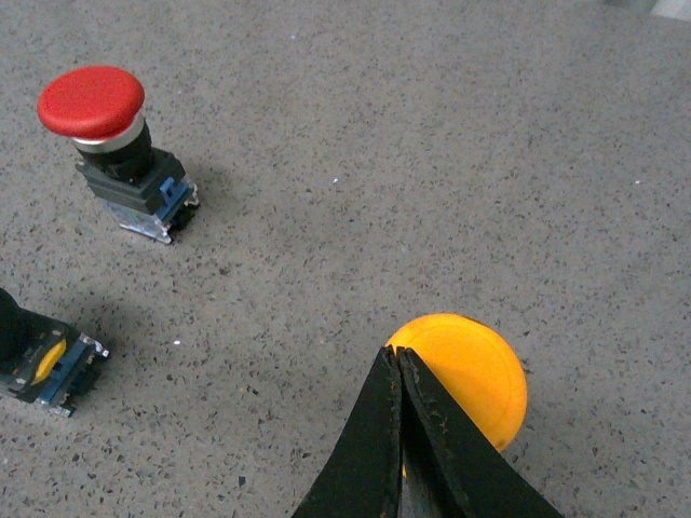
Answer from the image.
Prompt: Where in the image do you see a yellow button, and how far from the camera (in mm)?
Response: <475, 372>, 108 millimetres

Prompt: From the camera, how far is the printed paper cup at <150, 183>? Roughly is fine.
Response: I don't see a printed paper cup.

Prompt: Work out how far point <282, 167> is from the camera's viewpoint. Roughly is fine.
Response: 252 millimetres

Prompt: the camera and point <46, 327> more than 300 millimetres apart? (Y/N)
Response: N

